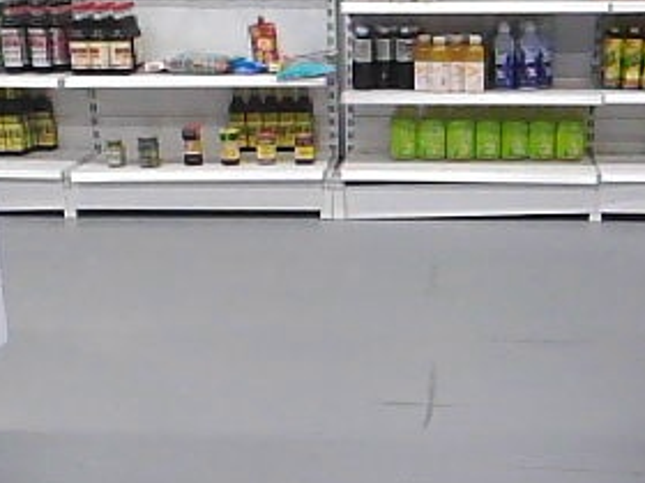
Need to know if point (406,339) is further from the camera than point (505,242). No
4 m: is point (328,357) farther than that from the camera? No
Distance of point (40,120) from the lens? (in m) About 4.27 m
is the camera less than 6 m away from point (247,58) Yes
